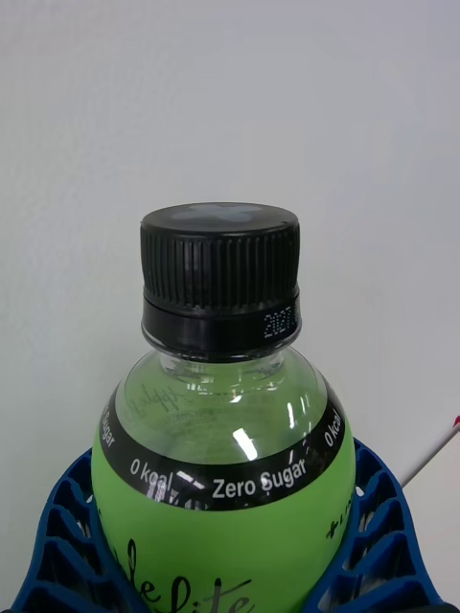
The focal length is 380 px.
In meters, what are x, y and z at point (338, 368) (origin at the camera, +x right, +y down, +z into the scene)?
(0.089, 0.048, 0.304)

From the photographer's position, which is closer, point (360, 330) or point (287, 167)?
point (287, 167)

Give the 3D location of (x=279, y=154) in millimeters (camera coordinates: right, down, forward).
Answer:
(31, -94, 229)

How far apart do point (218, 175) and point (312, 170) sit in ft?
0.22

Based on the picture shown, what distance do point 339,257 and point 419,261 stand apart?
0.09 meters

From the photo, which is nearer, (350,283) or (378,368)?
(350,283)

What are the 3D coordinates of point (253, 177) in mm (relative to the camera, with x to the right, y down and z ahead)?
(15, -78, 225)

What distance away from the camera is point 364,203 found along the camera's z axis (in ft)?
0.88

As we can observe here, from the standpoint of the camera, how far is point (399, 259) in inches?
11.84

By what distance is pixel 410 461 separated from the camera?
0.49 metres

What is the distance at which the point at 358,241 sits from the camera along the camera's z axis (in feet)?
0.90

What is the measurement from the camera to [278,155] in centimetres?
22.9

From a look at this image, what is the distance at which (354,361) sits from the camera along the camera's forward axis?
12.17 inches

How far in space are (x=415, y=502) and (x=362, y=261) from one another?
0.36 m

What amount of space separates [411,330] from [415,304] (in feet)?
0.09

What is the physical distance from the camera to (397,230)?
0.29 m

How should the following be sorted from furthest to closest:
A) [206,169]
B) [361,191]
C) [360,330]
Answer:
[360,330] > [361,191] > [206,169]

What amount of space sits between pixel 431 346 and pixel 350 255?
0.578 feet

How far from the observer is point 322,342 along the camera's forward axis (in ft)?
0.94

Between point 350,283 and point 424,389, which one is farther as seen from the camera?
point 424,389

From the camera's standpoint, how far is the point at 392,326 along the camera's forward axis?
32.1 cm

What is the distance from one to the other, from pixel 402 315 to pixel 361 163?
13.7 cm

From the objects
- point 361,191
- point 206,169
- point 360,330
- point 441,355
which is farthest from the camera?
point 441,355
